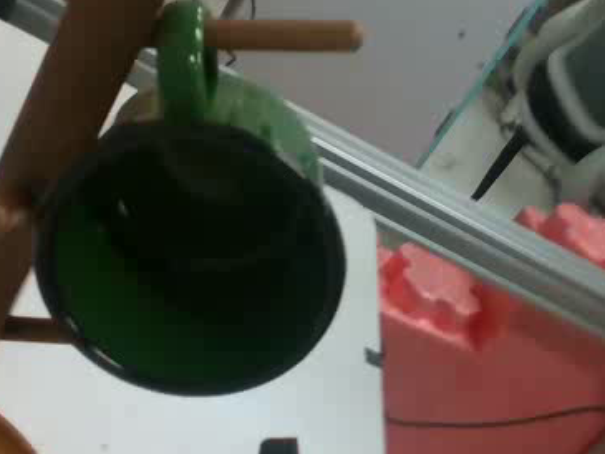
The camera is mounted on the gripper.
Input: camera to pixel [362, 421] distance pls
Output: 0.654 m
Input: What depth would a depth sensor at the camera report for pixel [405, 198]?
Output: 1.087 m
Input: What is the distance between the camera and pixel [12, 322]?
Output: 0.365 m
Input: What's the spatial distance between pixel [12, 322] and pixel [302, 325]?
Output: 0.114 m
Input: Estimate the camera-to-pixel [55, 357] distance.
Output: 0.563 m
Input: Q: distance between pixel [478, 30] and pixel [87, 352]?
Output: 0.999 m
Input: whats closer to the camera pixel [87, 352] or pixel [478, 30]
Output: pixel [87, 352]
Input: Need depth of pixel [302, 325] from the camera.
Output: 0.317 m
